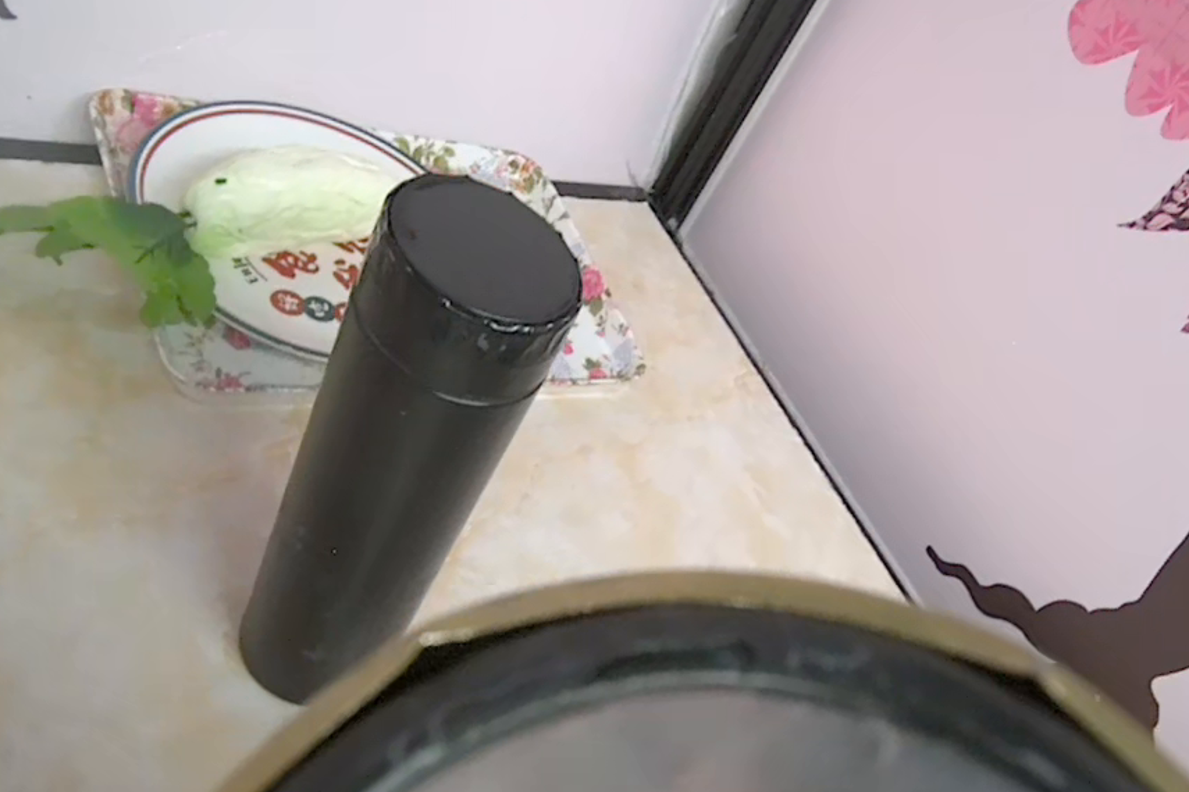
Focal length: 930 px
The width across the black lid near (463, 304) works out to 5.9 cm.
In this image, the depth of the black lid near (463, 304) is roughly 26.0 cm.
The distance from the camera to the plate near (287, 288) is 51.9 cm.
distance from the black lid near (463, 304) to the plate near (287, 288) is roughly 31.1 cm
